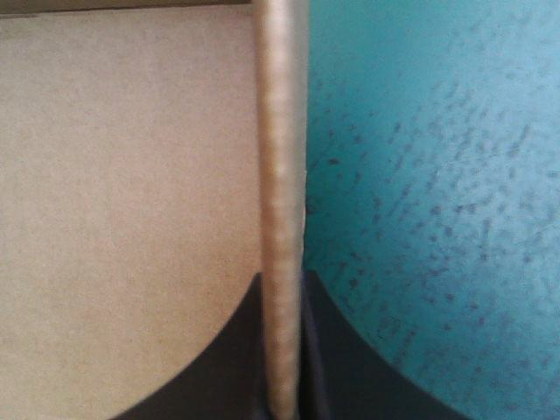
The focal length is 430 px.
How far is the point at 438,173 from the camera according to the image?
190 millimetres

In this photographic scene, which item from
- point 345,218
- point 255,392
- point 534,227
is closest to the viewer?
point 255,392

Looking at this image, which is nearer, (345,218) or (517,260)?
(517,260)

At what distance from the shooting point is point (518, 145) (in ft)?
0.591

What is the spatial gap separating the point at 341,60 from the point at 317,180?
2.44 inches

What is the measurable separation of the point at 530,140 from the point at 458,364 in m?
0.095

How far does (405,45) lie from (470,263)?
0.342 ft

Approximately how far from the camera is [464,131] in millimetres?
189

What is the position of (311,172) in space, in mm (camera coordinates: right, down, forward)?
(16, -8, 213)

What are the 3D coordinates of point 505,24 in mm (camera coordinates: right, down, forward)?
(99, -73, 191)

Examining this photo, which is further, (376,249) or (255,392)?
(376,249)

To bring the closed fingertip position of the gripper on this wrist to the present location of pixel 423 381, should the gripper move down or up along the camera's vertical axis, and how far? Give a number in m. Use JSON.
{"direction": "down", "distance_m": 0.046}

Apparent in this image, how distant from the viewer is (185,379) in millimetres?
70

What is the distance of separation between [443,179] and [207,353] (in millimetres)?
142

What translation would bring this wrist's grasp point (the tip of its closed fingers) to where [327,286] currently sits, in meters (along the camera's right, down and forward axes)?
(0.021, 0.013, 0.077)

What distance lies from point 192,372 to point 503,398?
14.5cm

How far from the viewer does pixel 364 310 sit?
191 millimetres

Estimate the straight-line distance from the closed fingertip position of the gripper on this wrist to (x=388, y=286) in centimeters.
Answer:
8.2

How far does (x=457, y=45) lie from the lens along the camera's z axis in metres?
0.197

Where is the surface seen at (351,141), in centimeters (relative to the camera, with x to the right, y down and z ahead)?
(3.5, -2.3, 20.8)

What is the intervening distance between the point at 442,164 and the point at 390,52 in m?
0.061

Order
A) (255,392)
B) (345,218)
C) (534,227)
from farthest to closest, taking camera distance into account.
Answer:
(345,218) > (534,227) > (255,392)

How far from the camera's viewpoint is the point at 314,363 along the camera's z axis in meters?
0.076

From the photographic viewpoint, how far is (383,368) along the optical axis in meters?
0.074

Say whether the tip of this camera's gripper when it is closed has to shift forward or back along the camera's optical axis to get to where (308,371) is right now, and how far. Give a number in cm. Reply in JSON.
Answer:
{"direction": "back", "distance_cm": 4.7}

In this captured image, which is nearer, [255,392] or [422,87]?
[255,392]

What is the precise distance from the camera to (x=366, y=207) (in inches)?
7.84
